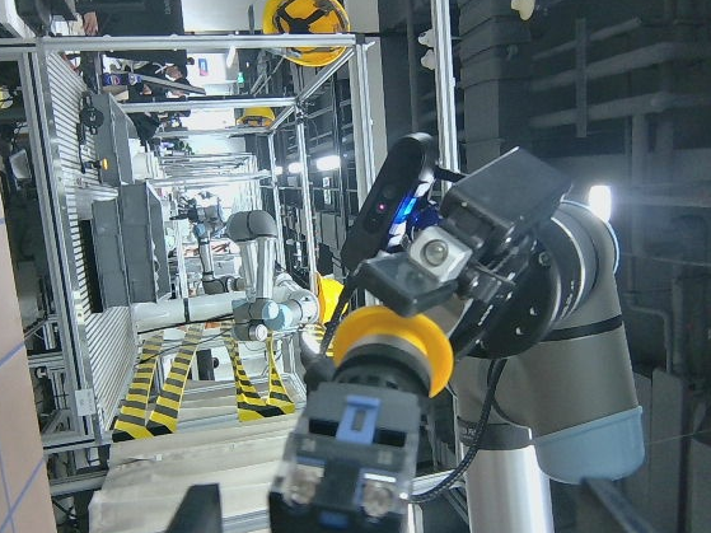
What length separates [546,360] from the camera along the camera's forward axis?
40.4cm

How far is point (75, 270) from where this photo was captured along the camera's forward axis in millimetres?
1768

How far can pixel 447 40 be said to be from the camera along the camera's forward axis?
1.38 meters

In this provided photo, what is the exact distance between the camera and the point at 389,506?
0.18 meters

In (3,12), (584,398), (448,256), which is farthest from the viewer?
(3,12)

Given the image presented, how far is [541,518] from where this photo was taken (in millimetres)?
521

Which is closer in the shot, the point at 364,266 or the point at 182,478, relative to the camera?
the point at 364,266

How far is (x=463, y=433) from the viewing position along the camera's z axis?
52.3 cm

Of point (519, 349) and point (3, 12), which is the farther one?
point (3, 12)

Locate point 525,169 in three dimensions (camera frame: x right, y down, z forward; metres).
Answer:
(0.072, -0.041, 0.253)

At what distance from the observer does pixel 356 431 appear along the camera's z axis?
0.20 meters

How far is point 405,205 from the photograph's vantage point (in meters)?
0.33

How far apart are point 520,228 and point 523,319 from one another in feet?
0.25

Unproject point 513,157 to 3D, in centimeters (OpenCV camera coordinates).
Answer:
(6.8, -4.7, 25.7)

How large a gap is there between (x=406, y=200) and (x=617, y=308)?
18.9 cm

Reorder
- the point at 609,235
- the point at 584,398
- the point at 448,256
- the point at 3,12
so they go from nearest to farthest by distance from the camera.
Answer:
the point at 448,256
the point at 584,398
the point at 609,235
the point at 3,12

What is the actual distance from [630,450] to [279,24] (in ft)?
5.91

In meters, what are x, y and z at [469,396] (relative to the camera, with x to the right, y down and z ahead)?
(0.097, 0.110, 0.500)

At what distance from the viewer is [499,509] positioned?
1.688 ft

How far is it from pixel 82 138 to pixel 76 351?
0.79 m

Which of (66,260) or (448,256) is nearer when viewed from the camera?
(448,256)

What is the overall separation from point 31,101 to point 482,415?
65.34 inches

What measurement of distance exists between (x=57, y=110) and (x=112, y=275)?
52.8 cm
